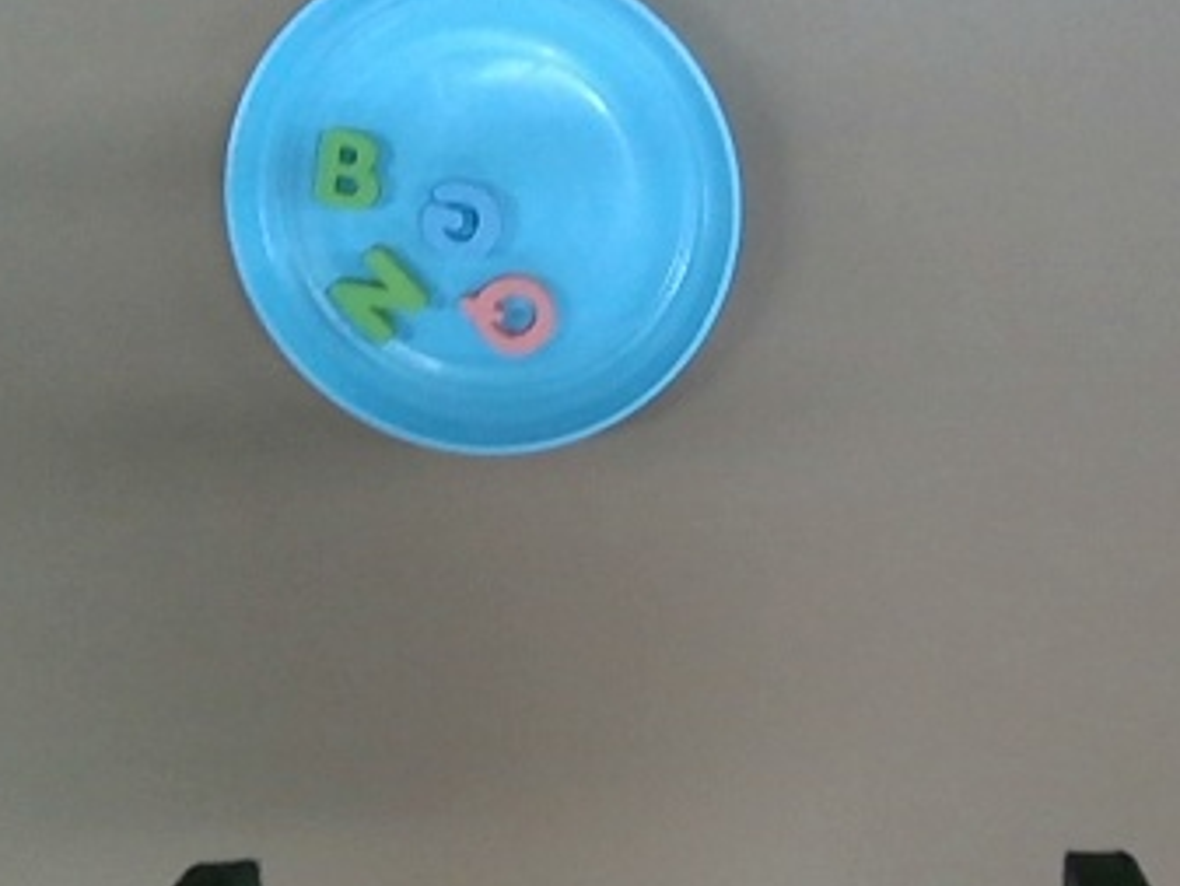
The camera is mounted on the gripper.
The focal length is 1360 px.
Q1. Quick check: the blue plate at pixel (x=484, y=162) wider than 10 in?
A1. No.

